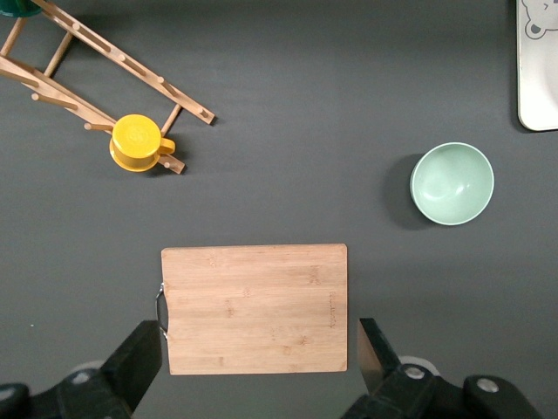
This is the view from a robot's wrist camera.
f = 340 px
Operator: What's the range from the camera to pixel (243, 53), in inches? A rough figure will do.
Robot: 23 in
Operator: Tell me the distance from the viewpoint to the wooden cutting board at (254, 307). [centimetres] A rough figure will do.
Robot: 61 cm
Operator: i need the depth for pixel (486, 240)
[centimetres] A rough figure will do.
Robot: 61 cm
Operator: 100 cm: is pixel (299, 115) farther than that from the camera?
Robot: no
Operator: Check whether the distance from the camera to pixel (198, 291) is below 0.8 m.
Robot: yes
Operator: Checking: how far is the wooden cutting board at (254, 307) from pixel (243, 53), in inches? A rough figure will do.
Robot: 18 in
